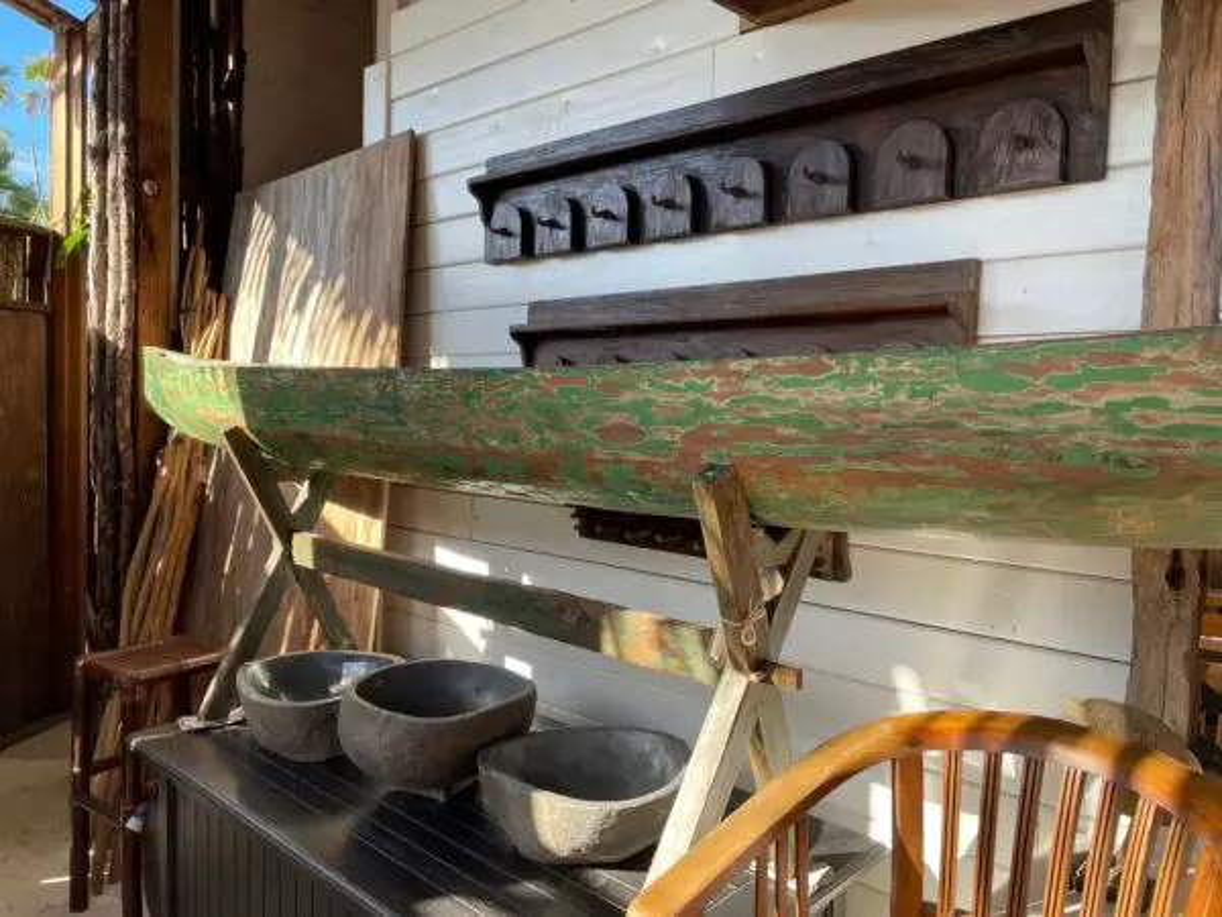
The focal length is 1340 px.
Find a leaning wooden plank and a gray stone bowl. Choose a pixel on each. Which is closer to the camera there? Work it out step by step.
Leaning wooden plank: pixel (306, 318), depth: about 403.0 cm
Gray stone bowl: pixel (583, 791), depth: about 287.0 cm
Compare the depths: 287.0 < 403.0
Closer: gray stone bowl
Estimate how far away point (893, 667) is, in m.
2.77
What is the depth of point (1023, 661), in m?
2.60
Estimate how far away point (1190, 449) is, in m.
1.91
